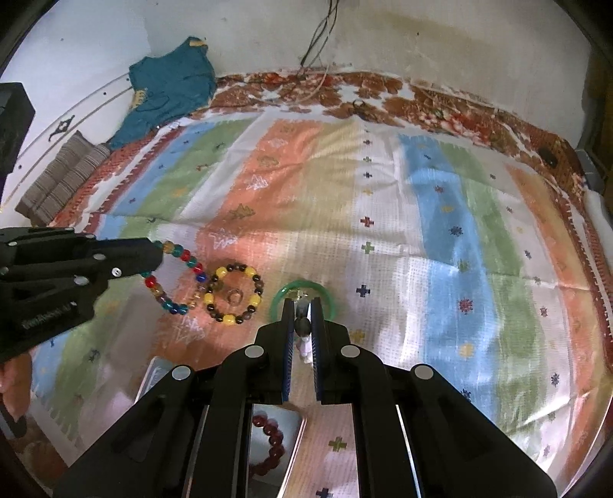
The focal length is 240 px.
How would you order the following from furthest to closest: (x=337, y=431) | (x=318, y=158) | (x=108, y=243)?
(x=318, y=158) > (x=337, y=431) > (x=108, y=243)

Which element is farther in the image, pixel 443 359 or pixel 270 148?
pixel 270 148

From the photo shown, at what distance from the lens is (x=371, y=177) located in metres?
0.39

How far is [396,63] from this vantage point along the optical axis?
0.61 meters

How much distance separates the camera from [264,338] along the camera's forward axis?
0.09 metres

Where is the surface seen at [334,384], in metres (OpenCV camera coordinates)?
(0.009, 0.044, 0.068)

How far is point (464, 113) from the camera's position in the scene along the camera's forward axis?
1.822 ft

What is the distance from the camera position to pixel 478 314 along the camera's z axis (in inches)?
9.21

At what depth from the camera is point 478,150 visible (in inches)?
19.14

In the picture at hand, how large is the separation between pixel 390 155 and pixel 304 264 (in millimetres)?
310

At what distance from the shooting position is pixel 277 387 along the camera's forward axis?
0.07 m

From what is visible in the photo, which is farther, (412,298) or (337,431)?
(412,298)

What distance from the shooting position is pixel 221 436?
0.138 ft

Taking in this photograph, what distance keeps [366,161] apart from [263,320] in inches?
13.57

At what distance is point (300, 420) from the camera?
18.5 centimetres

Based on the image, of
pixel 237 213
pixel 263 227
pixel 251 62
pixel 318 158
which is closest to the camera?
pixel 263 227

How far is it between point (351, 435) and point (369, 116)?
0.69 meters

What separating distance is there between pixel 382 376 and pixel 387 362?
0.17 m

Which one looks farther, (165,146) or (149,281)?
(165,146)

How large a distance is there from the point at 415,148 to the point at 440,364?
1.470ft

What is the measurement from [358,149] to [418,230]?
22.6 cm

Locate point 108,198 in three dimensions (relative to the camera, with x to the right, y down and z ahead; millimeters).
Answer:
(-478, -127, 411)

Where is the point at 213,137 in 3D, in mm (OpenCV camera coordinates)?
(-233, -284, 512)
